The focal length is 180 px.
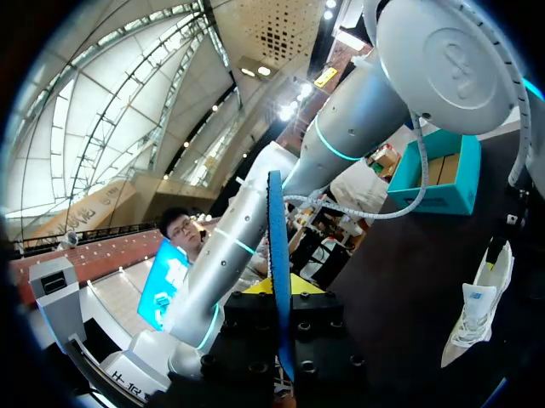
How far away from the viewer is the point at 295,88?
5419 millimetres

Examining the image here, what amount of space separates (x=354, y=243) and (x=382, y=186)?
5.060 ft

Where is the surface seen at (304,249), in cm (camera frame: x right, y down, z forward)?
(16.1, 32.8, 142.7)

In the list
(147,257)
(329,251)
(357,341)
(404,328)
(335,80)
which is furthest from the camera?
(335,80)

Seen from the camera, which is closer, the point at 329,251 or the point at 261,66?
the point at 329,251

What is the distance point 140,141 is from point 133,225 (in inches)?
96.04

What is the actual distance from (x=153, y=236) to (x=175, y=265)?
313.6 centimetres

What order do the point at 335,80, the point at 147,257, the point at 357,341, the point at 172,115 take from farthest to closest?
the point at 335,80
the point at 172,115
the point at 147,257
the point at 357,341

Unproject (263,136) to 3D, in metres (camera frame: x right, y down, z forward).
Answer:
(-0.818, -2.844, 6.579)

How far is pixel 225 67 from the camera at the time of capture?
4.09m

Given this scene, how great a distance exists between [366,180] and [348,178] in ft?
0.44

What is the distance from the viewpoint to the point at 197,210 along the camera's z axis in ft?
22.16

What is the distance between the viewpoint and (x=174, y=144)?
14.666 ft

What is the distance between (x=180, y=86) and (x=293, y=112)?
4045mm

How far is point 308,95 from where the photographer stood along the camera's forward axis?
5.40m

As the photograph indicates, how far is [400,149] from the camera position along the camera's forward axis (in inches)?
102.97

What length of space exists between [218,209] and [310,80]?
20.332ft

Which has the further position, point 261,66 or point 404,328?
point 261,66

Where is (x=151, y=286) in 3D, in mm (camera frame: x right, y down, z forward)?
(-1176, 679, 1150)

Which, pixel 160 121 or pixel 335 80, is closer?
pixel 160 121

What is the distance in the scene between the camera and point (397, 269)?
52.9 cm

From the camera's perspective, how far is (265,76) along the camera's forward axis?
17.454ft

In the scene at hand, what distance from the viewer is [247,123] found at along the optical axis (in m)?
6.12
